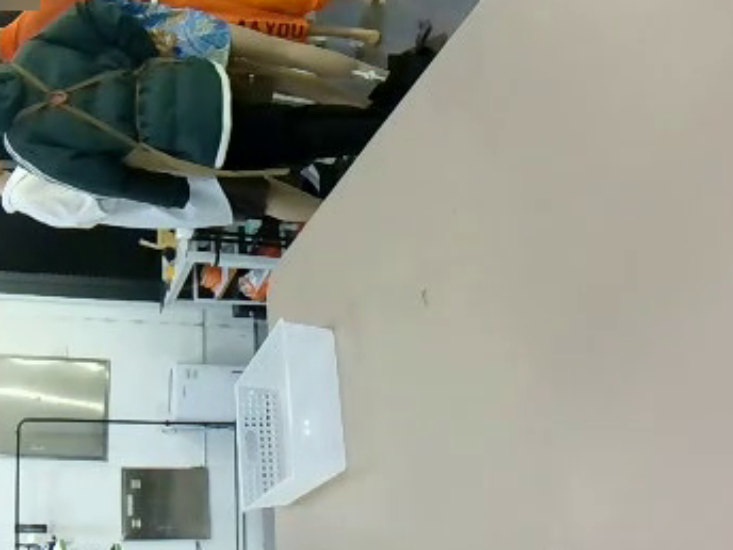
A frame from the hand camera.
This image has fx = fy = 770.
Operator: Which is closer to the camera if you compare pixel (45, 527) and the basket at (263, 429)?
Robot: The basket at (263, 429)
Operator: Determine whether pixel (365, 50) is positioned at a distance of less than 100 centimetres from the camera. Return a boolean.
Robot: False
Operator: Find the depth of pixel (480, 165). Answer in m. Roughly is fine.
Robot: About 0.70 metres
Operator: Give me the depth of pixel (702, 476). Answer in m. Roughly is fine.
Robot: About 0.42 metres
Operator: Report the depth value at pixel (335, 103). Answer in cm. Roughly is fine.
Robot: About 265 centimetres
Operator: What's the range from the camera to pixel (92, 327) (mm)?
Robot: About 4314 millimetres
